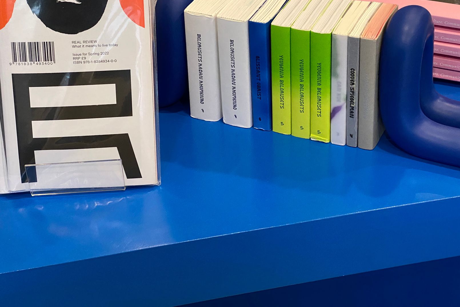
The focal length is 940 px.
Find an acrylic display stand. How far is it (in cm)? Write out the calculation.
Location: (75, 177)
Opposite edges: (27, 178), (123, 175)
Span in the image = sqrt((123 - 27)^2 + (178 - 175)^2) = 96 px
True span: about 7.3 cm
Distance = focal length * true span / span in the image = 940 * 7.3 / 96 = 71.5 cm
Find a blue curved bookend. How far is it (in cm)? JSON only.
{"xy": [435, 110], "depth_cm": 76.2}
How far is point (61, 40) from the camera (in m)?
0.690
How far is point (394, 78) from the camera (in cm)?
72.2
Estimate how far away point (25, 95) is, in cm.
69.6
